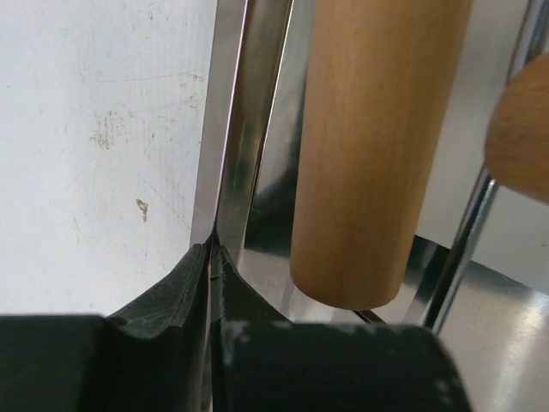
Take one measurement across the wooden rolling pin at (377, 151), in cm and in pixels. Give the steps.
Real size: about 3.0 cm
Edge pixels: (302, 143), (432, 157)
Size in pixels = sqrt((432 - 302)^2 + (157 - 143)^2) = 131 px
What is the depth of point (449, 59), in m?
0.076
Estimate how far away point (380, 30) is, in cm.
7.3
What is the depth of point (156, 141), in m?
0.156
